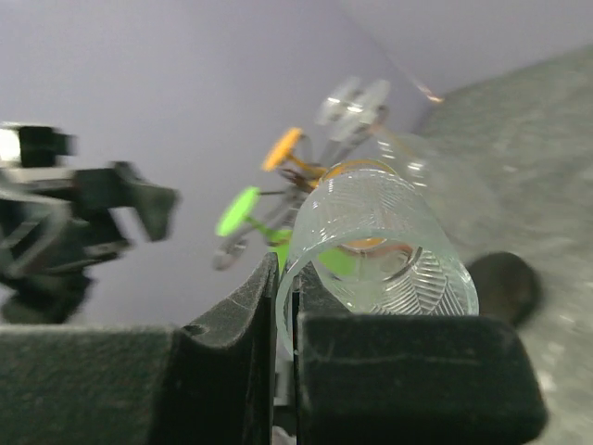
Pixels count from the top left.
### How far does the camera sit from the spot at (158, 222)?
11.7 inches

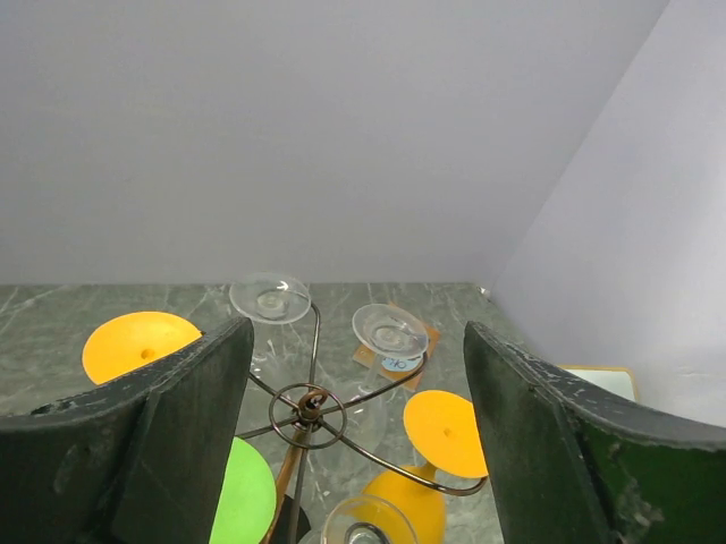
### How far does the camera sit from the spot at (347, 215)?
34.7 inches

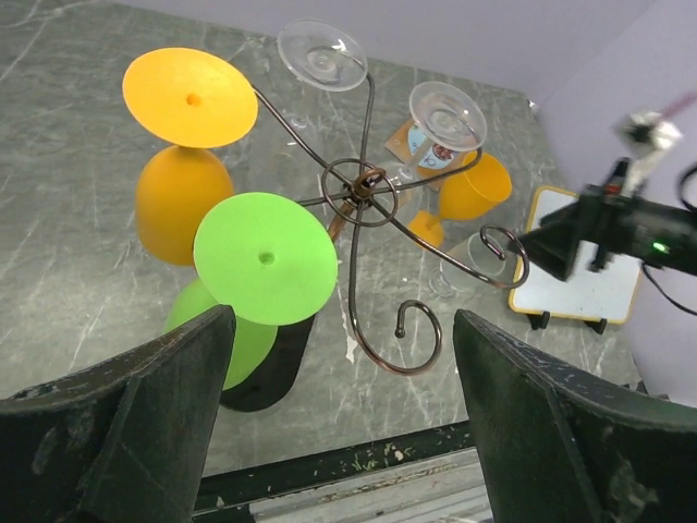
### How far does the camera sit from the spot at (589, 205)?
16.0 inches

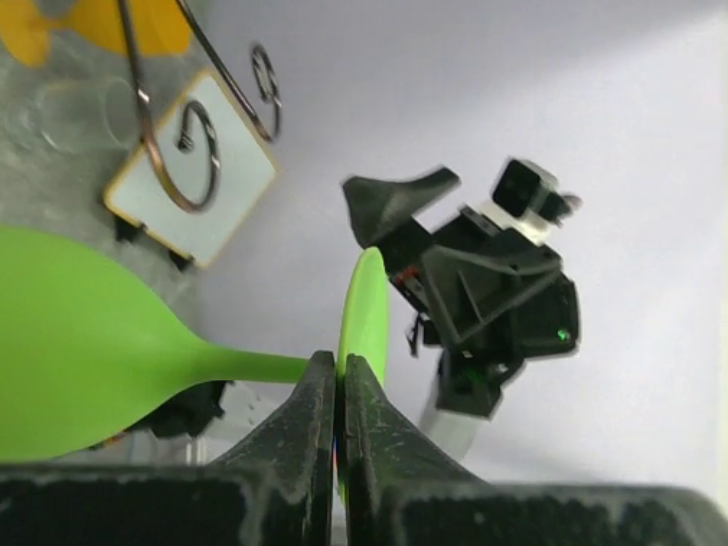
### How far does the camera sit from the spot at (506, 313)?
19.4 inches

